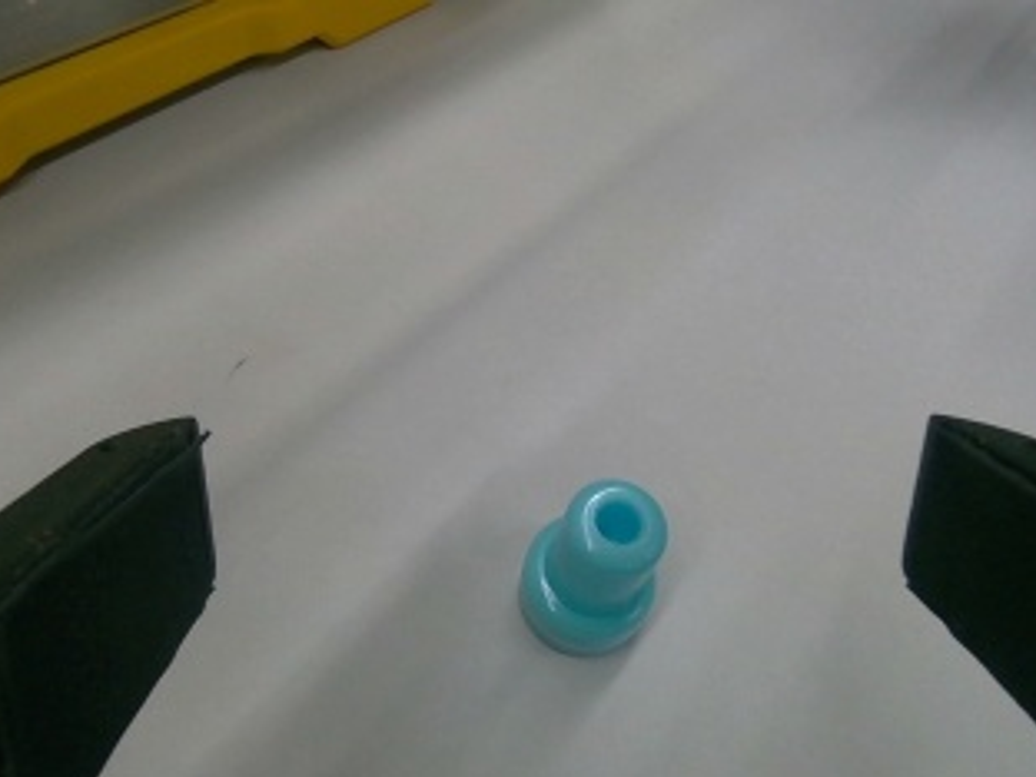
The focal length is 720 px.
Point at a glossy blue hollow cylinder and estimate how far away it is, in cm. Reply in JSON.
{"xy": [596, 552], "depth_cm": 11.9}
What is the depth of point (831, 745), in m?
0.139
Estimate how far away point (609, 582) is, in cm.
12.3
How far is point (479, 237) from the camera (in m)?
0.209
